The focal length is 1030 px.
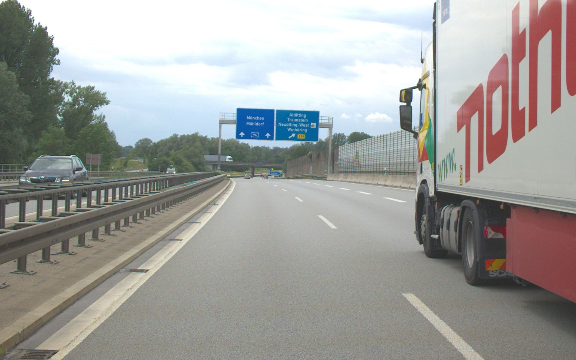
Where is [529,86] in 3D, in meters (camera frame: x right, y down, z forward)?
(2.32, -0.85, 9.79)

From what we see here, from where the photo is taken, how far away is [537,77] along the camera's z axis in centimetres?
950

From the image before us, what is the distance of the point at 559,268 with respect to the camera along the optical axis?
9.07 m

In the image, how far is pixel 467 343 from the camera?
8.99m

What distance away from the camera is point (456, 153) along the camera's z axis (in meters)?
14.0

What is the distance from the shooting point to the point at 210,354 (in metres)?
8.42

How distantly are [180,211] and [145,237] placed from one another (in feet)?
33.2

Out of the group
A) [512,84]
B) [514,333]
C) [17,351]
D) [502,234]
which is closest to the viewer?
[17,351]

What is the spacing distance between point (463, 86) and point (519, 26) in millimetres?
3124

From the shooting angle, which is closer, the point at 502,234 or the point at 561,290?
the point at 561,290

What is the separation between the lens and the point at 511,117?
10.5m

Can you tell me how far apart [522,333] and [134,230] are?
13235mm

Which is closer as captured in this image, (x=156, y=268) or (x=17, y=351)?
(x=17, y=351)

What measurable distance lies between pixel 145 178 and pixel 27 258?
25700mm

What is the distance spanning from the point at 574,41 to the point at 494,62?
3.08 m

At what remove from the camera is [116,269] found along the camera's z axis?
556 inches

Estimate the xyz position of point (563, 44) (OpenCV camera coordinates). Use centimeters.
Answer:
(232, -109, 859)

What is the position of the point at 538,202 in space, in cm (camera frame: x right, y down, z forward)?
(233, 24, 948)

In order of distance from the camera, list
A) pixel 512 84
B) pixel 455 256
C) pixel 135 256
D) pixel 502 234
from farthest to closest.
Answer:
pixel 135 256, pixel 455 256, pixel 502 234, pixel 512 84

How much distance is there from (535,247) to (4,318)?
17.9 feet

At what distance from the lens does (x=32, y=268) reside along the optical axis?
12.4 metres

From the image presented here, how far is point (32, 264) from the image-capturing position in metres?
12.3

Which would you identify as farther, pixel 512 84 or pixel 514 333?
pixel 512 84
